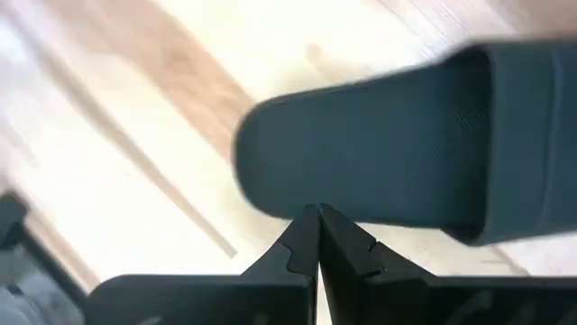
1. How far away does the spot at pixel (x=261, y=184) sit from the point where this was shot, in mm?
approximately 175 mm
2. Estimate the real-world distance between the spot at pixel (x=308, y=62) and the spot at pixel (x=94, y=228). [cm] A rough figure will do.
approximately 22 cm
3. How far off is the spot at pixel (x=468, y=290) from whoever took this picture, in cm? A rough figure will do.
approximately 4 cm
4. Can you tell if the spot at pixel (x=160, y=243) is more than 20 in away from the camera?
no
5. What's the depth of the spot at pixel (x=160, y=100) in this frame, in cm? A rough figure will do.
approximately 22 cm
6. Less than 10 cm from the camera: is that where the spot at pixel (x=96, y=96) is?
no
